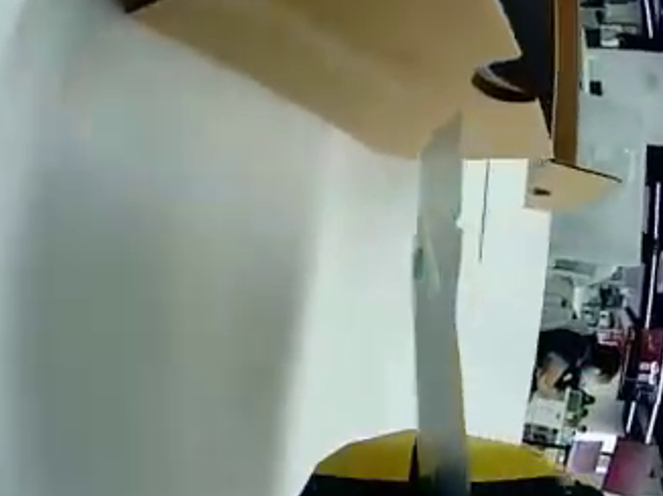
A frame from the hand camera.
Compared with the spot at pixel x=609, y=224, is the spot at pixel x=395, y=289 farther from the camera? Reply YES or NO. -> NO
distance from camera to the spot at pixel x=153, y=159, in centimetres? -> 12.2 cm
From where this photo was taken, how far away is the spot at pixel x=363, y=70, in centimetres? -> 12.4 cm
the depth at the spot at pixel x=487, y=220, in centimetres? -> 42.5 cm
I'd like to know how much farther the spot at pixel x=541, y=226 is than the spot at pixel x=251, y=482 from where the camera is. (Unit: centimetres) -> 61.7 cm
